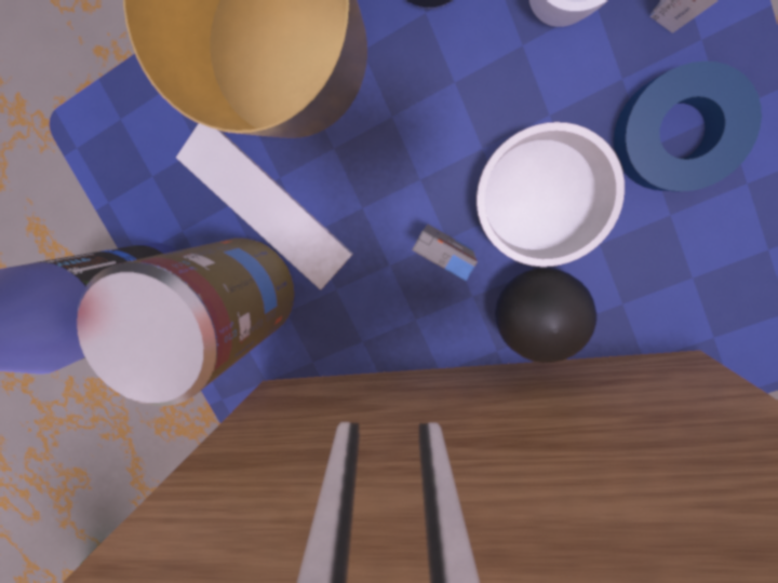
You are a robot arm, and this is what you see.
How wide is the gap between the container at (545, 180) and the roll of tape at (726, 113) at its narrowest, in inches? 0.5
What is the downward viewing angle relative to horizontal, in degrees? 74
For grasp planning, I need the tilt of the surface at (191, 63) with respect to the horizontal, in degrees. 85
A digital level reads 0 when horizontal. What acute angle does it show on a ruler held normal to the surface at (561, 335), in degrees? 81
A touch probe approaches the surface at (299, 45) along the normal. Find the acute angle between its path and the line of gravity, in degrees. 0
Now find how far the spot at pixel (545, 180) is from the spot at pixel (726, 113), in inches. 3.7
